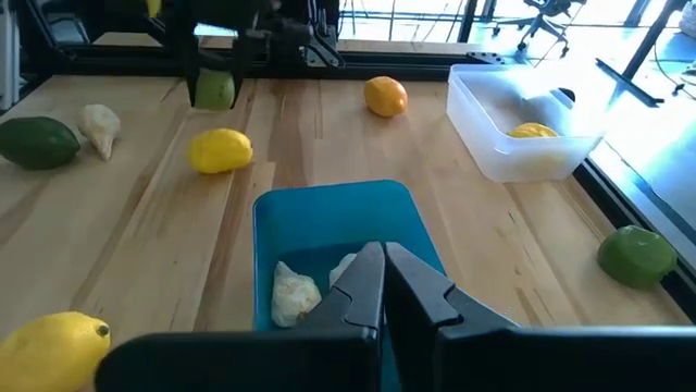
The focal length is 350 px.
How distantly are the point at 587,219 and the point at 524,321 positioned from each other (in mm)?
163

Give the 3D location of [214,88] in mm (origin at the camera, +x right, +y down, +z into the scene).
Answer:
(-141, -108, 353)

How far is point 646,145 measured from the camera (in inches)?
82.98

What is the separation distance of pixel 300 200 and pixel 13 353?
0.196 m

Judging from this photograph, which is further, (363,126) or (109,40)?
(109,40)

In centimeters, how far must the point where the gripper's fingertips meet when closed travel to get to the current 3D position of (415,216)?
17.3

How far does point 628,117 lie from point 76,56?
9.602 feet

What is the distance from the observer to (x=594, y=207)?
1.277ft

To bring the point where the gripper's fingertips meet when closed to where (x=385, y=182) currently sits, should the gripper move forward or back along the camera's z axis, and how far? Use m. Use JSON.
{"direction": "forward", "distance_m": 0.189}

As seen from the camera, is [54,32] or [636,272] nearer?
[636,272]

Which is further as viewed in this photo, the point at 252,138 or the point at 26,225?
the point at 252,138

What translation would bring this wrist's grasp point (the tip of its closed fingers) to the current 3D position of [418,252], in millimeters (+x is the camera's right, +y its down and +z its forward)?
(38, 25, 165)

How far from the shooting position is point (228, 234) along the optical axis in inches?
13.09

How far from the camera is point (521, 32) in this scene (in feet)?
10.485

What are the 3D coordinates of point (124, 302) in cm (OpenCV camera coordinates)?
(-18.2, 8.4, 27.6)

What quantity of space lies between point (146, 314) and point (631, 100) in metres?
3.230

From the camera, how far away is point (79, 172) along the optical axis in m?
0.382

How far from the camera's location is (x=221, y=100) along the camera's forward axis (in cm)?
36.1

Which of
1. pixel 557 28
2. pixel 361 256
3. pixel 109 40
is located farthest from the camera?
pixel 557 28

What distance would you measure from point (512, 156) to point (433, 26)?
132.72 inches

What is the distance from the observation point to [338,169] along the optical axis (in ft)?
1.356

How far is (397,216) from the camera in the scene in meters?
0.309

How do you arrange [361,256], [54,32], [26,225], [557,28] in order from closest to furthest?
[361,256] < [26,225] < [54,32] < [557,28]

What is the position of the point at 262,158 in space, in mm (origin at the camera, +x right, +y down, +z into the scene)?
(-110, -45, 420)

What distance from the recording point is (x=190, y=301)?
0.281 metres

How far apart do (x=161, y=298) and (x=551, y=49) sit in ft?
11.994

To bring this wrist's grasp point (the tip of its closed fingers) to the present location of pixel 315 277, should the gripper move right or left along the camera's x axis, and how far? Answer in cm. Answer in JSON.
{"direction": "left", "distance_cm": 4.4}
